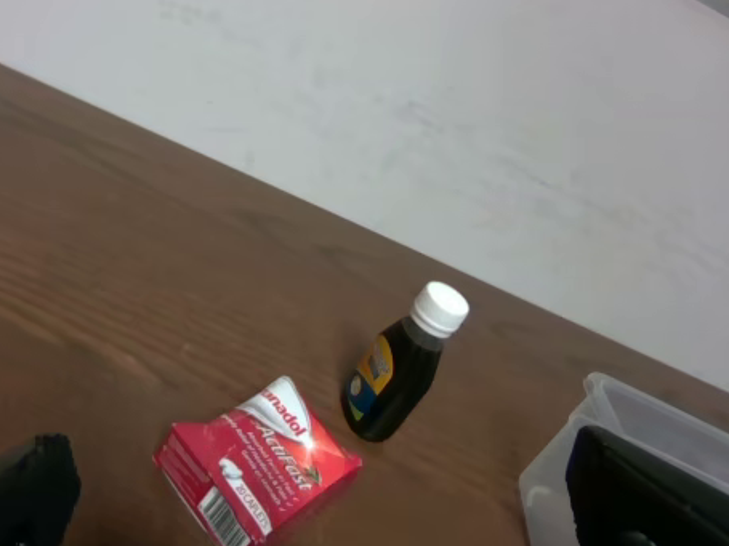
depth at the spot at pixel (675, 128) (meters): 0.576
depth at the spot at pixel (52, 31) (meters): 0.518
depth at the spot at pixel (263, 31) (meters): 0.522
